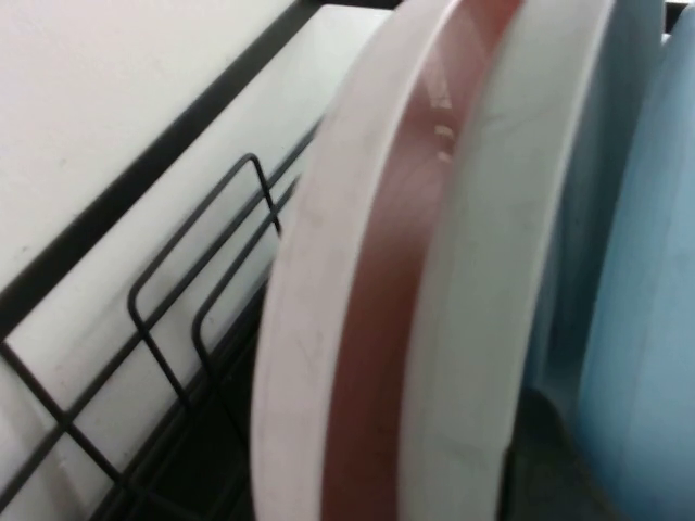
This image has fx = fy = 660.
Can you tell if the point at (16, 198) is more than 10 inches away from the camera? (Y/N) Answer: N
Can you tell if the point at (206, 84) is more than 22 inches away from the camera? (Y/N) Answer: N
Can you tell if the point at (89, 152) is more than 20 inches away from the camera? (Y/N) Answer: N
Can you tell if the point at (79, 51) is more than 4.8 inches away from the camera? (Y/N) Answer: Y
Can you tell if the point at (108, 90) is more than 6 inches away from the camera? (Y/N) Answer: Y
